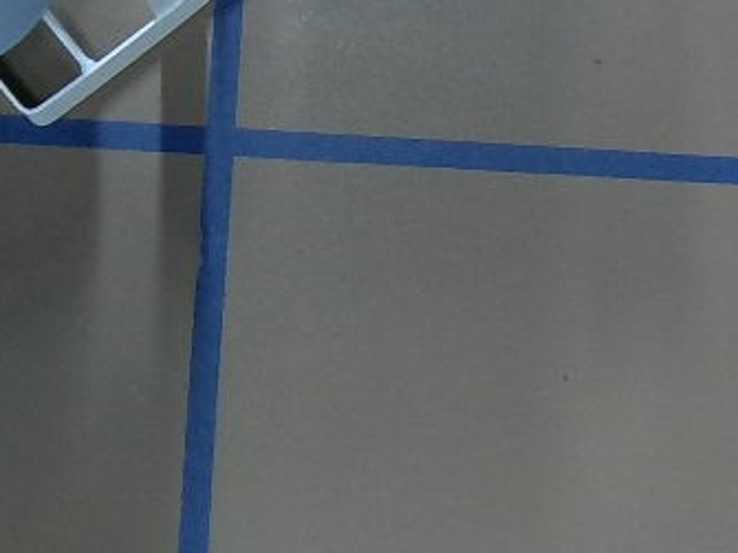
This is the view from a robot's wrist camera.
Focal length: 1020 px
900mm — is point (587, 137) closer than that to the camera? True or false? true
How far does point (415, 256) lie from the point of view of this shot? Report lengths in mm. Roughly is fine. It's about 363mm away.
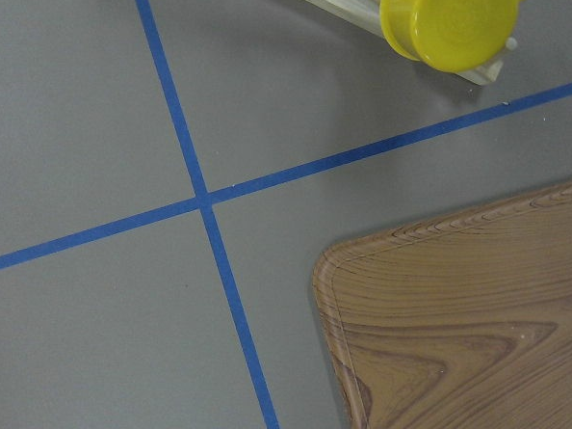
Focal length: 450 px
680mm — is point (74, 47) closer than that to the camera? True or false? true
How far does point (80, 389) lie from the point of view of this shot? Report lengths in mm. Roughly is fine. It's about 360mm away.
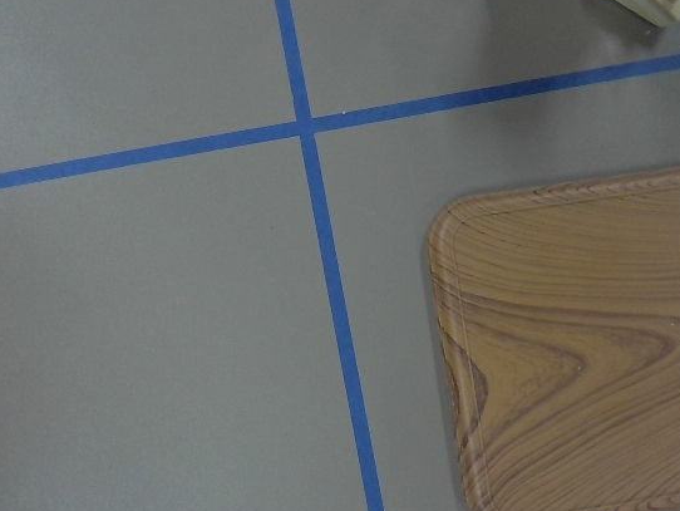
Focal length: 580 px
570mm — is point (128, 496) closer than that to the camera? True or false? true
How far does point (452, 8) lie from the point of view of this shot? Report lengths in mm. Roughly is fine. It's about 388mm away.
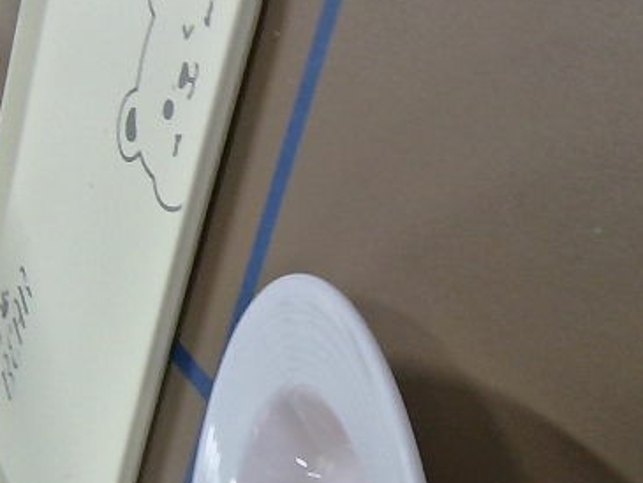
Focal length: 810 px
100mm — is point (215, 226) closer than that to the camera? True or false? false
How far does point (531, 36) lie from the point of view of this shot? Report lengths in mm. Roughly is fine. It's about 226mm away.
